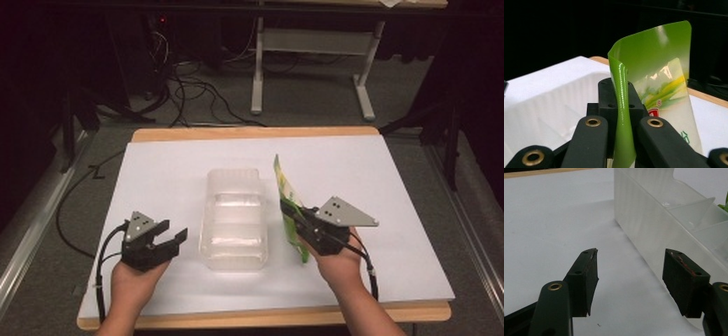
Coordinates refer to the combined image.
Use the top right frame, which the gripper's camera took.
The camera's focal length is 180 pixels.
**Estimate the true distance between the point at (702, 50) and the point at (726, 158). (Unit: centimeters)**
170

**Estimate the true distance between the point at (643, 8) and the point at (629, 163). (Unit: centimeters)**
126

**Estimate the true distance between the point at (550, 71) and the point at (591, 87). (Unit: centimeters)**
25

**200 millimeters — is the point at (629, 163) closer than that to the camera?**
yes

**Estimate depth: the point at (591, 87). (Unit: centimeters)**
33

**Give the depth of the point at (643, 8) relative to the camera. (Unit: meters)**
1.21

